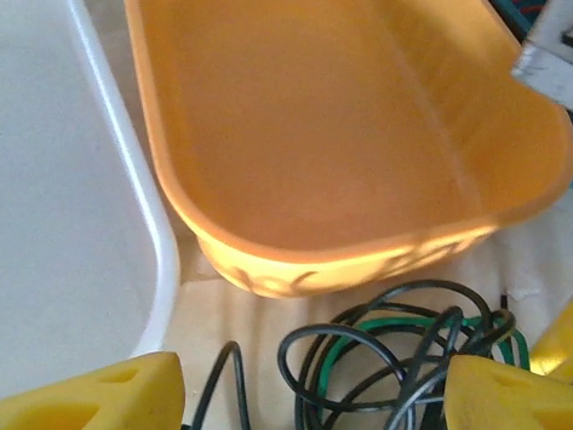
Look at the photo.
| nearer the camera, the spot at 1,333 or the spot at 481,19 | the spot at 1,333 |
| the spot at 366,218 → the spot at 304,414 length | 94 mm |
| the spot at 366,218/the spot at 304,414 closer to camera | the spot at 304,414 |
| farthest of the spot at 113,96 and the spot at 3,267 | the spot at 3,267 |
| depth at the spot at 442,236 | 153 mm |
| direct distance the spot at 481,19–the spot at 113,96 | 173 mm |
